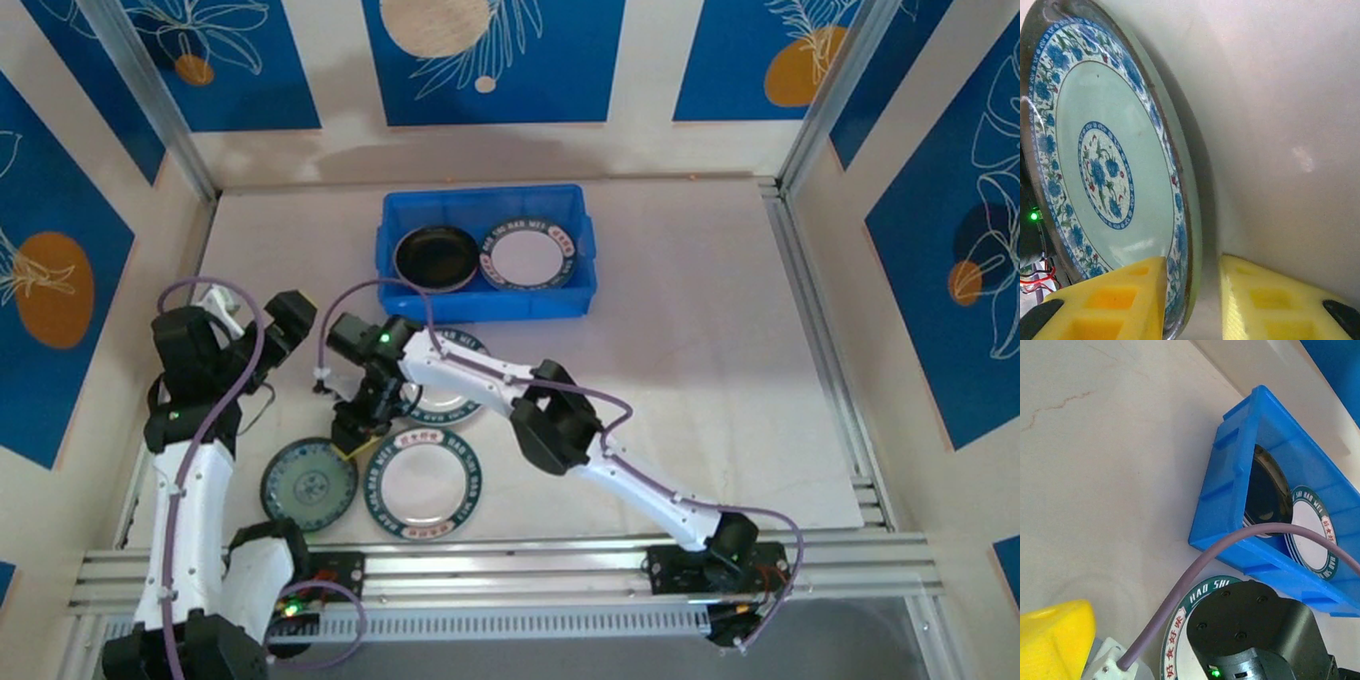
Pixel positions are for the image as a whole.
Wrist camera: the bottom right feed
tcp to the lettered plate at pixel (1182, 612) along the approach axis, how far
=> ~6.0 in
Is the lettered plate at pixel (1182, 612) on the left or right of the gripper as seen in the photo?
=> left
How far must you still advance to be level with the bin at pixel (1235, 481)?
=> ~8.6 in
